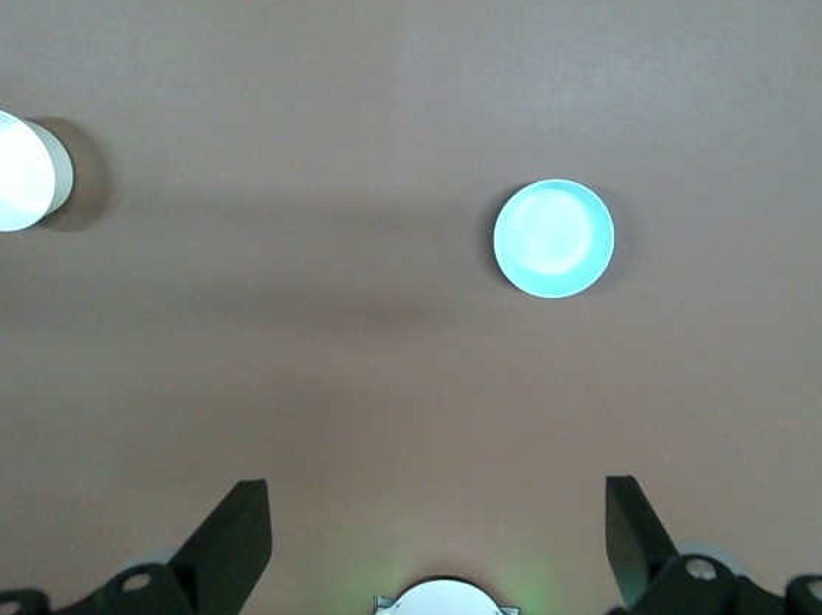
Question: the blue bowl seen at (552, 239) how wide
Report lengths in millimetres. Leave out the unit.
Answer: 121

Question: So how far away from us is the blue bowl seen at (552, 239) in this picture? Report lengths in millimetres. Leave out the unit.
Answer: 603

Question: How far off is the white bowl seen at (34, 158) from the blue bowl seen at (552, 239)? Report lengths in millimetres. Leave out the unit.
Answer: 519

